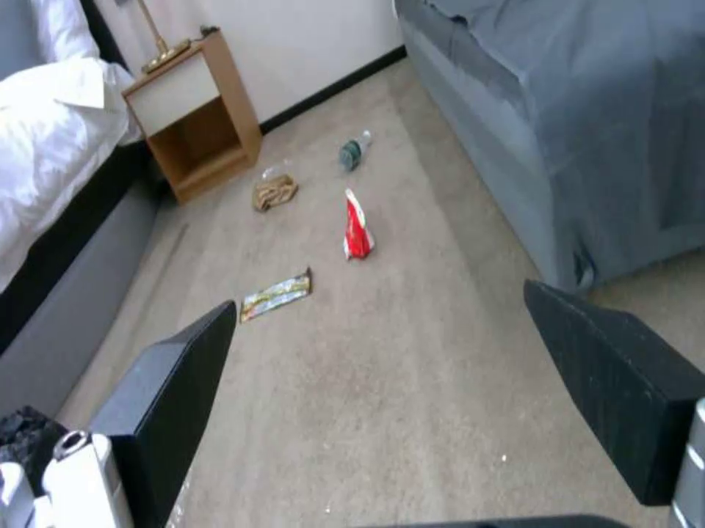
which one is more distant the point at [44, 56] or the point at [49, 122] the point at [44, 56]
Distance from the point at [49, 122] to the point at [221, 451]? approx. 108 centimetres
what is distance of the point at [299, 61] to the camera approx. 182 centimetres
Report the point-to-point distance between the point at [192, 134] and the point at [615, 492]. approx. 195 centimetres
